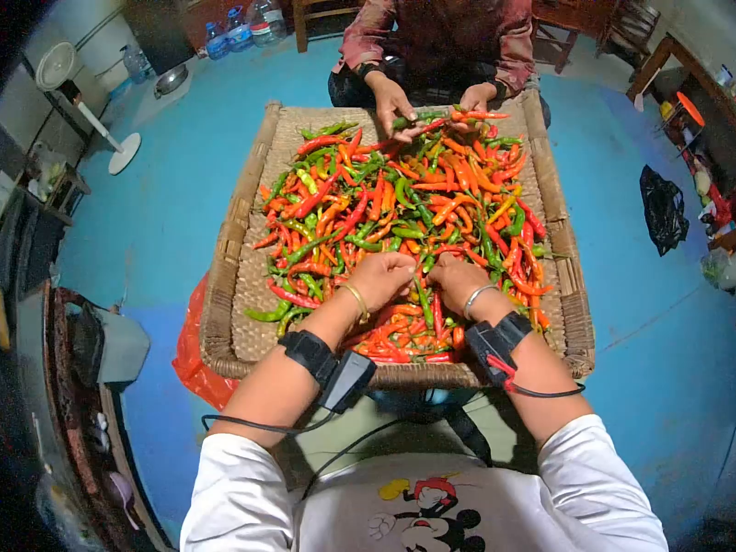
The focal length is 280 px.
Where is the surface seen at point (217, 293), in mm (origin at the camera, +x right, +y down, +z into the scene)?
(-215, 26, 363)

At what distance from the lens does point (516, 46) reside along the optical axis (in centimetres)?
44.0

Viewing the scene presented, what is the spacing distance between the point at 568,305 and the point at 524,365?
0.552 feet

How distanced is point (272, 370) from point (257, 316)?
0.16 metres

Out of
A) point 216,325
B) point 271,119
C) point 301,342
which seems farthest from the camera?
point 271,119

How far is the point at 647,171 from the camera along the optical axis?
3.096 ft

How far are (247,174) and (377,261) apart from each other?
327mm

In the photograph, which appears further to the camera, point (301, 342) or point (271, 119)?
point (271, 119)

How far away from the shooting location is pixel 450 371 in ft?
1.08

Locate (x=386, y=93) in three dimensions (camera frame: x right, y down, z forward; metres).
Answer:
(0.027, -0.330, 0.435)

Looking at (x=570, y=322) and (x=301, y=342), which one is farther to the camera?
(x=570, y=322)

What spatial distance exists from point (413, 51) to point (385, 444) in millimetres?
1220

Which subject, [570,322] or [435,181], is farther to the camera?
[435,181]

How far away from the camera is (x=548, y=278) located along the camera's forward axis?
0.40 m

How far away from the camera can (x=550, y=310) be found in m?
0.39

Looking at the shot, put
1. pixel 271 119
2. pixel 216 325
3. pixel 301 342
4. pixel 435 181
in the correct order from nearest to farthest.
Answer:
pixel 301 342 → pixel 216 325 → pixel 435 181 → pixel 271 119

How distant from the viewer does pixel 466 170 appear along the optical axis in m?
0.45

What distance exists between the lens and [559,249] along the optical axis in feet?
1.26

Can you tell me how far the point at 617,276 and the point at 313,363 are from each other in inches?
47.74

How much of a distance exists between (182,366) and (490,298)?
965mm

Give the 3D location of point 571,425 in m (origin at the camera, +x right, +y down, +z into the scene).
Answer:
(0.216, 0.167, 0.217)

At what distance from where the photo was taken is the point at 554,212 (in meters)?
0.40

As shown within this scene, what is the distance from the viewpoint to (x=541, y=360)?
26.9 cm
